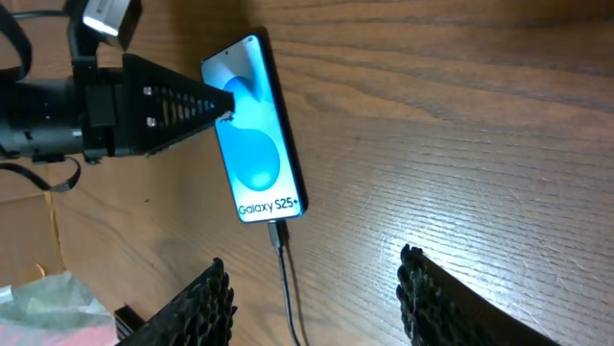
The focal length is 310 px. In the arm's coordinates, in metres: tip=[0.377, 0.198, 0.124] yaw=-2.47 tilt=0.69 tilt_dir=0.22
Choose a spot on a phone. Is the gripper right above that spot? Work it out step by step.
Phone: at (254, 135)
Going straight down, the gripper lands at: (429, 202)
Gap right in the picture ≈ -0.144 m
Gap up in the picture ≈ 0.039 m
Picture right, in the arm's axes = (cos(yaw), sin(yaw)) = (cos(-2.47), sin(-2.47)) = (-0.783, -0.622)
Picture up, in the arm's axes = (-sin(yaw), cos(yaw)) = (0.622, -0.783)
Move = gap right × picture right + gap up × picture up = -0.144 × (-0.783, -0.622) + 0.039 × (0.622, -0.783) = (0.137, 0.059) m
Target = tip + move = (0.377, 0.198) + (0.137, 0.059) = (0.514, 0.257) m
Distance to move = √(0.137² + 0.059²) = 0.149 m
Lined up (within 0.02 m)? 0.149 ≥ 0.02, so no
